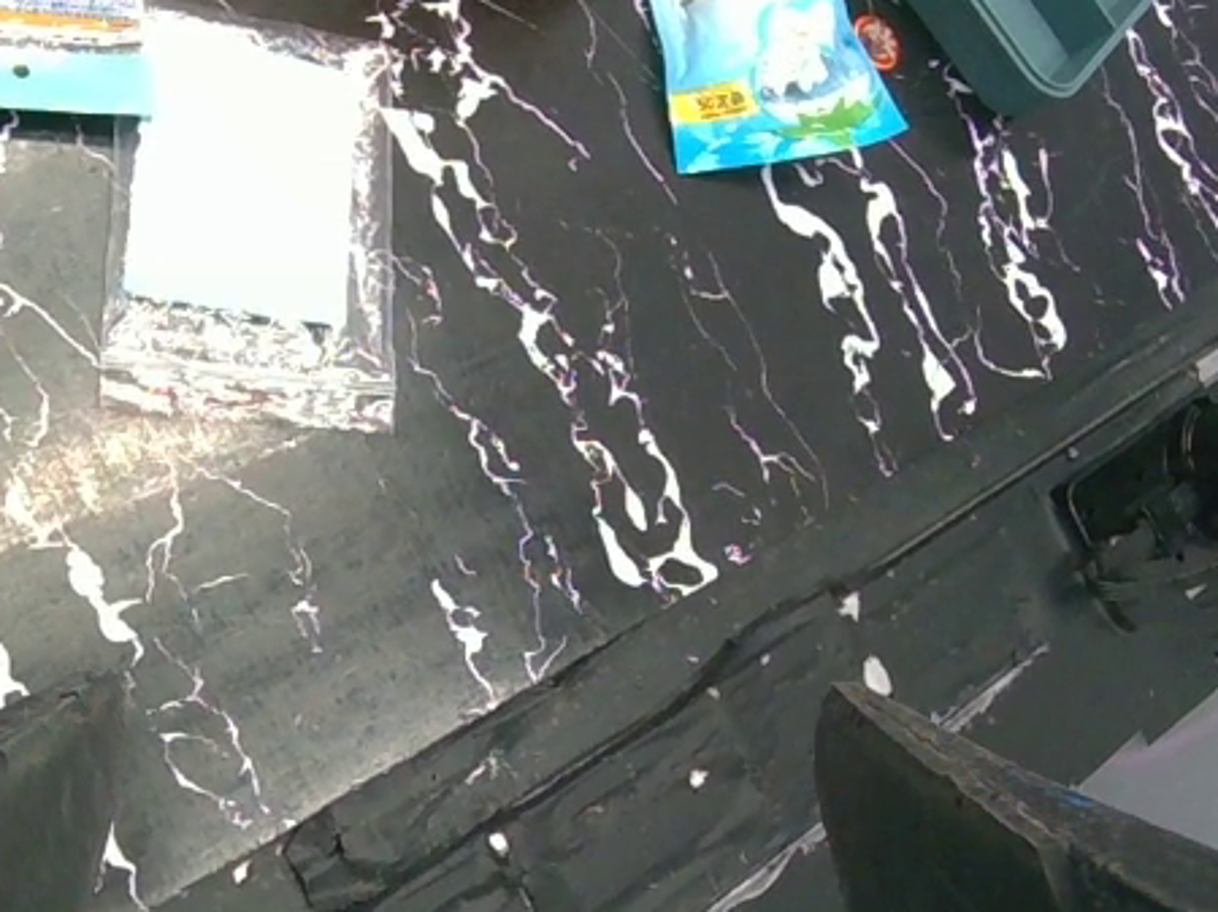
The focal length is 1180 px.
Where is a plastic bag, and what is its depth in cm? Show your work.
Location: (253, 190)
Endpoints: (116, 208), (388, 232)
Size in pixels = sqrt((388 - 116)^2 + (232 - 208)^2) = 273 px
Physical size: about 8.5 cm
Depth = focal length * physical size / size in pixels = 1180 * 8.5 / 273 = 36.7 cm
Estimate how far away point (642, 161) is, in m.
0.436
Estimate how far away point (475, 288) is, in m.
0.396
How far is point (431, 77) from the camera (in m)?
0.403
